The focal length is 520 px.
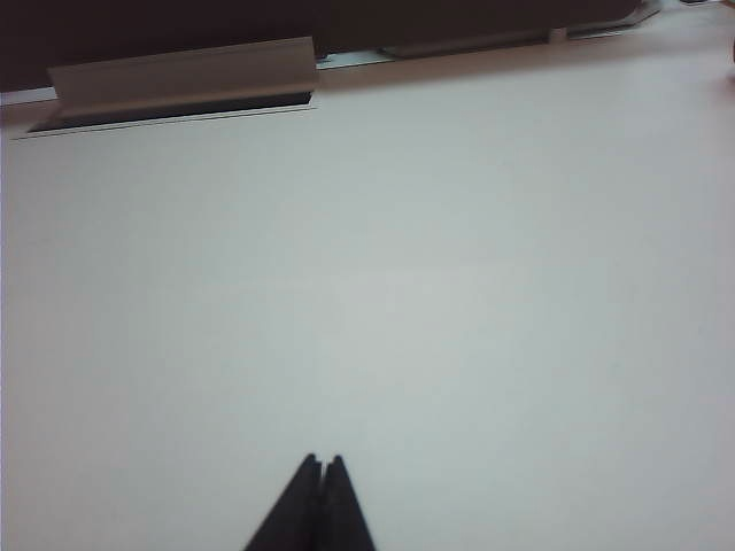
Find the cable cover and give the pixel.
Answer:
(185, 75)

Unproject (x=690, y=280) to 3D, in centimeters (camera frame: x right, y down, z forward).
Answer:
(18.1, 0.4, 30.1)

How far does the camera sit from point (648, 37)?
67.6 centimetres

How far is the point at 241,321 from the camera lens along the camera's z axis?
321mm

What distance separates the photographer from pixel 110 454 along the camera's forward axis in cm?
25.4

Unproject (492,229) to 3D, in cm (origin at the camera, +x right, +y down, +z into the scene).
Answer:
(8.3, -3.2, 36.8)

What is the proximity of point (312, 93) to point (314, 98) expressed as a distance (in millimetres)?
21

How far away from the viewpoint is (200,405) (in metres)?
0.27

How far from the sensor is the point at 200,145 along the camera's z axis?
22.32 inches

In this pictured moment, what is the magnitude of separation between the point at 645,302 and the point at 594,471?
0.12m

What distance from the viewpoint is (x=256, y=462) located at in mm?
240

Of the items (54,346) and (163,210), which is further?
(163,210)

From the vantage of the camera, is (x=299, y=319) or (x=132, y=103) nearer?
(x=299, y=319)

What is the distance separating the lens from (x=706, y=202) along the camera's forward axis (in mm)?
362

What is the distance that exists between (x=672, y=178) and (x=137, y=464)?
1.308 feet

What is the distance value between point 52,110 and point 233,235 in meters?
0.53

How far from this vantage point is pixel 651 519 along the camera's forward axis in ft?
0.65

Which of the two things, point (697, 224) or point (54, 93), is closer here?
point (697, 224)
